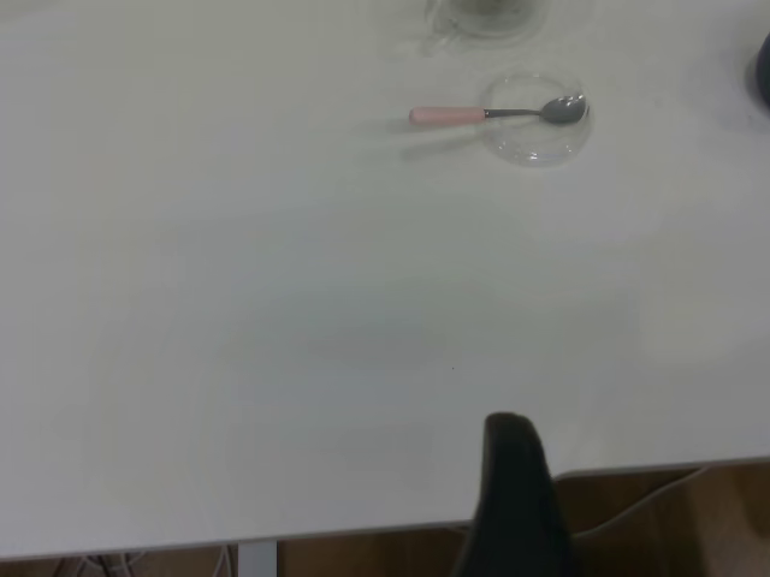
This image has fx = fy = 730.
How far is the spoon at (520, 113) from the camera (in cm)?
58.1
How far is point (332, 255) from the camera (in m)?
0.530
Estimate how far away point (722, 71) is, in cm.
59.7
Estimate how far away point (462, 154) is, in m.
0.567
